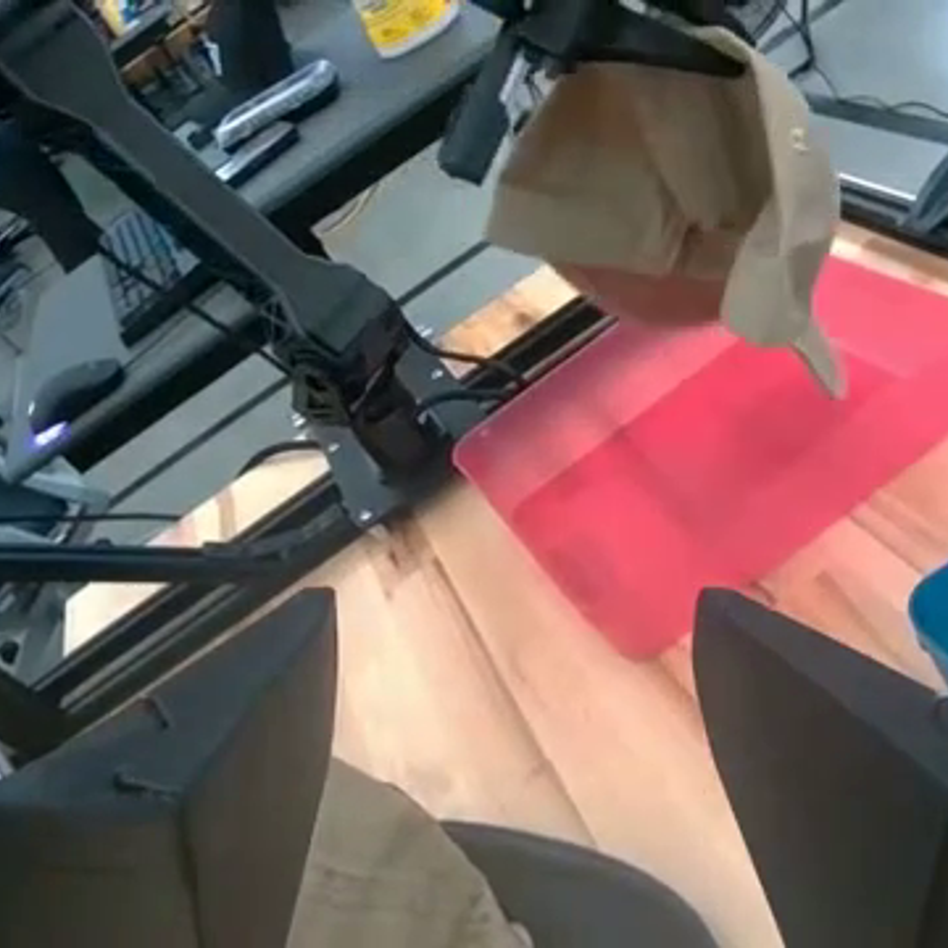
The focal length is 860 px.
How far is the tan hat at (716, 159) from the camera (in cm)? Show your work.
Physical size ≈ 12.5 cm
Endpoints: (658, 321), (754, 54)
Size in pixels = √((754 - 658)² + (321 - 54)²) = 284 px
Depth = focal length × physical size / size in pixels = 860 × 12.5 / 284 = 37.9 cm
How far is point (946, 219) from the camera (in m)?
0.555
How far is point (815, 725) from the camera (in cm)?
7.9
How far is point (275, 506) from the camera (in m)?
0.744
